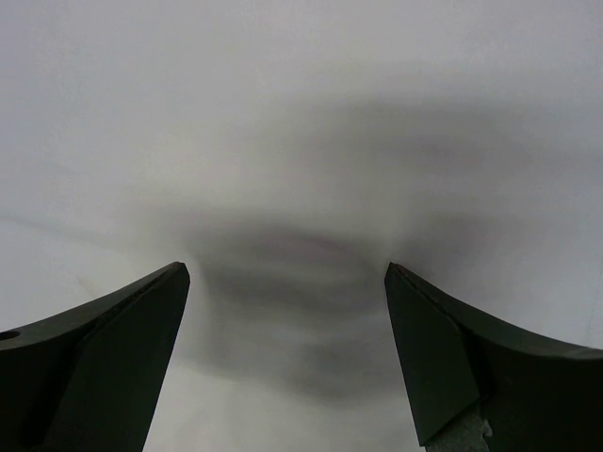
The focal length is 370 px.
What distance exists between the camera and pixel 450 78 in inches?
4.89

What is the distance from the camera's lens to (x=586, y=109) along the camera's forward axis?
4.78 inches

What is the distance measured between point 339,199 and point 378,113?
35mm

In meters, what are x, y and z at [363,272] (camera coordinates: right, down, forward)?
(0.025, 0.017, 0.153)

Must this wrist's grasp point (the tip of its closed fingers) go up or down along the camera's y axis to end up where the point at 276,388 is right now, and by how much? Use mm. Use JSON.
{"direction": "down", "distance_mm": 61}

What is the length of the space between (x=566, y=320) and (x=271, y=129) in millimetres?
140

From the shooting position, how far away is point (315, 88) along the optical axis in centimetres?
13.2

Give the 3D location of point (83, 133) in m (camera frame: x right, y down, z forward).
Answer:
(-0.090, -0.041, 0.150)

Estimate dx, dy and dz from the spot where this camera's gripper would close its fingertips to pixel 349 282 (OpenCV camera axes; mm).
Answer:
(26, 5, 6)

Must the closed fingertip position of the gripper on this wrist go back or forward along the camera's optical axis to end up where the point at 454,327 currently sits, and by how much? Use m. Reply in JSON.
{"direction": "back", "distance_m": 0.064}

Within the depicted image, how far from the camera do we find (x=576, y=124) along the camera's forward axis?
0.123 m

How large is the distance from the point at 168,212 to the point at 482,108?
128 mm

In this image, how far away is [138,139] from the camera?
14.8cm

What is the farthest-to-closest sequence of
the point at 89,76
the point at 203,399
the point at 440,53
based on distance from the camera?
the point at 203,399 > the point at 89,76 > the point at 440,53

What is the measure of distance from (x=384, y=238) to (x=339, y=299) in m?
0.034

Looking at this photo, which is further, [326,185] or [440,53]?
[326,185]

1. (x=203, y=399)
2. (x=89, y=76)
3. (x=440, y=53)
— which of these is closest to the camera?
(x=440, y=53)

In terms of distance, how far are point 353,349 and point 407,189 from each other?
0.076 meters

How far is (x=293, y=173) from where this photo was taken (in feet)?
0.470

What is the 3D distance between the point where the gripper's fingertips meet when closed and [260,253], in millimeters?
15

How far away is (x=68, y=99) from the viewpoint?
146 millimetres

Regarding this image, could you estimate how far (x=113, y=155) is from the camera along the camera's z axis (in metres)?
0.152

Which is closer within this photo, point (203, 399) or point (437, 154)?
point (437, 154)

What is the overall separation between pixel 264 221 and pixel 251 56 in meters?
0.062

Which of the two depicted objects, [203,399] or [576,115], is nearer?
[576,115]

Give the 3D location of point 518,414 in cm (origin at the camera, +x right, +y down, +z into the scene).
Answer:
(3.7, 3.1, 6.2)

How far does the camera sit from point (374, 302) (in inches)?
6.19
